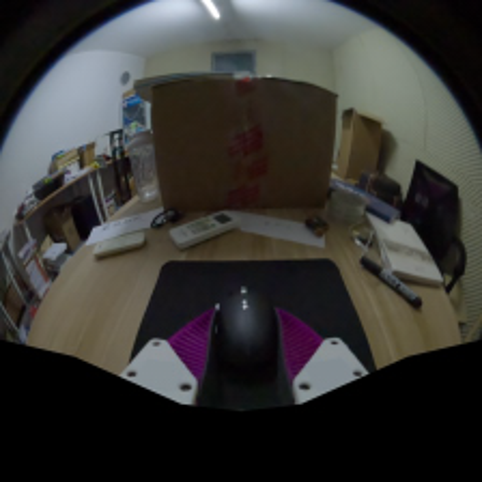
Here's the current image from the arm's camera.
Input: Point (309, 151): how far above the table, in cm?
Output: 14.7cm
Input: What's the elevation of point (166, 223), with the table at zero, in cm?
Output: 0.0cm
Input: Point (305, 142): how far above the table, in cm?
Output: 16.7cm
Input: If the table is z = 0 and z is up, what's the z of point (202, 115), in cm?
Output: 22.2cm
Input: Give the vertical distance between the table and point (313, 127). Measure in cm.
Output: 20.5cm
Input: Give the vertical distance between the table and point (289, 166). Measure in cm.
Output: 10.7cm
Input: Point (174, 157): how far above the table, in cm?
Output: 13.6cm
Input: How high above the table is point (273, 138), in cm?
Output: 17.0cm
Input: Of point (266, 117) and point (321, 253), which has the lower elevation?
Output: Point (321, 253)
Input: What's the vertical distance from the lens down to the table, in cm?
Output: 18.7cm
